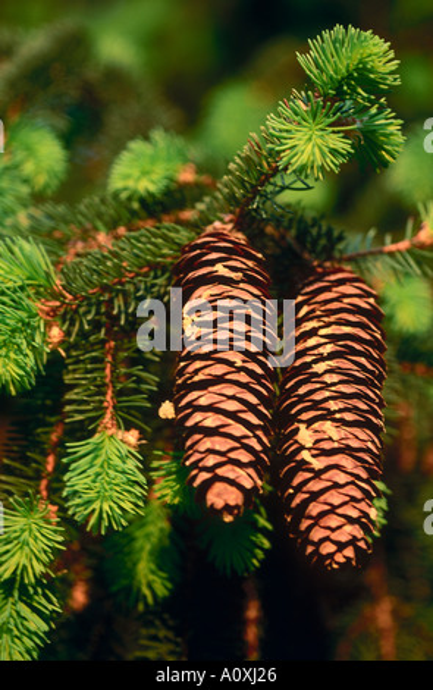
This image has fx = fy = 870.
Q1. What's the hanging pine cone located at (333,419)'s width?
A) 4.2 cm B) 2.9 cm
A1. A) 4.2 cm

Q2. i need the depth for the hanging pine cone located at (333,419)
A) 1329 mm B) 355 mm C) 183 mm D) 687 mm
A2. B) 355 mm

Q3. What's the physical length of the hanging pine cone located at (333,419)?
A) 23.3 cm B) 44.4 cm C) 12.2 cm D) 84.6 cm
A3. C) 12.2 cm

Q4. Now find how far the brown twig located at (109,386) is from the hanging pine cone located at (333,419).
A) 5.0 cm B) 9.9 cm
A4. B) 9.9 cm

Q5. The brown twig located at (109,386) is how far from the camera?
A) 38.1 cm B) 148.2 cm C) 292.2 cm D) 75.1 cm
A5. A) 38.1 cm

